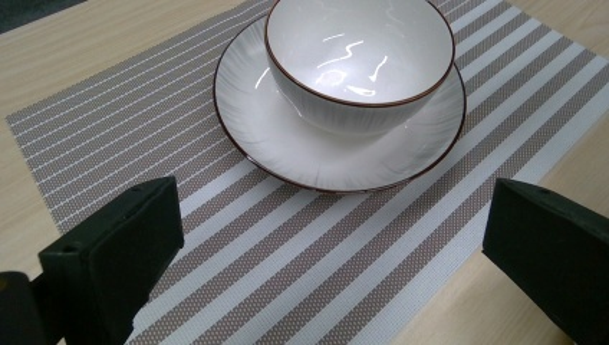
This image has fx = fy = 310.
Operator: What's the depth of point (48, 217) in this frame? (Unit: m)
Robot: 0.208
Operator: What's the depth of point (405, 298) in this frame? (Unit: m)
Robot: 0.189
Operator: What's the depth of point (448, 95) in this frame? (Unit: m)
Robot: 0.231
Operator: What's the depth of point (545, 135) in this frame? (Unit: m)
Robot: 0.247
